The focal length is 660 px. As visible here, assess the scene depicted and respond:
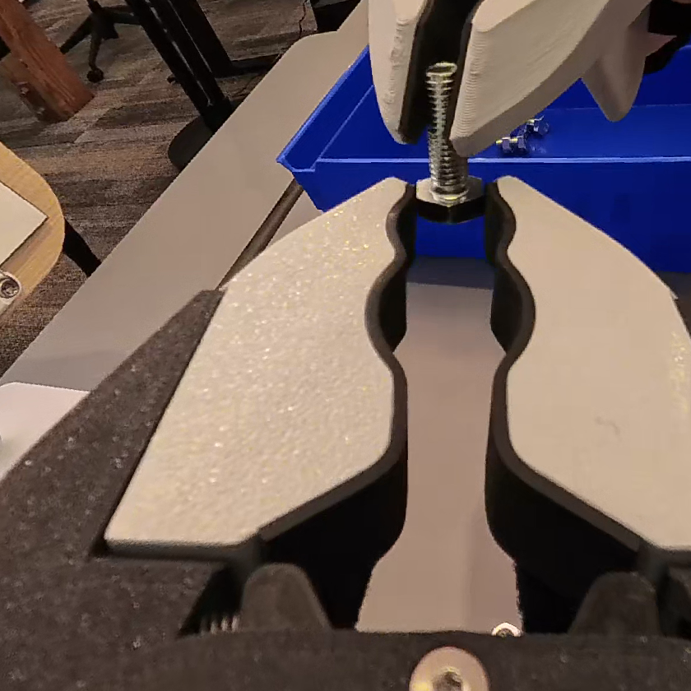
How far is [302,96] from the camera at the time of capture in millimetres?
747

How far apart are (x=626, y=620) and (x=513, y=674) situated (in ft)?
0.040

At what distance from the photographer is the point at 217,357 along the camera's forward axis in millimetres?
89

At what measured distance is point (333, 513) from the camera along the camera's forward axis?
0.072 m

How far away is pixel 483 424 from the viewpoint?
386 mm

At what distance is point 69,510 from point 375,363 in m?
0.035

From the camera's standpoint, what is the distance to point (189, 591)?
0.220 feet

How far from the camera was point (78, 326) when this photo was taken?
0.612 meters

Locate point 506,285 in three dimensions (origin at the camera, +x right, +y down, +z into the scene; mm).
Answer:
(25, -10, 97)

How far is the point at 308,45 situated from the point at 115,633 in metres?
0.882

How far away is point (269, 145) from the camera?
2.296 feet

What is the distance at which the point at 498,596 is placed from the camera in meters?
0.329

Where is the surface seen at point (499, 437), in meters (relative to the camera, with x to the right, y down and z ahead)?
(0.018, 0.010, 0.075)

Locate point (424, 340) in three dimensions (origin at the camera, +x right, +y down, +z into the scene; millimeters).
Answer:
(56, -7, 443)

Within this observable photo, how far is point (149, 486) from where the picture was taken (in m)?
0.076
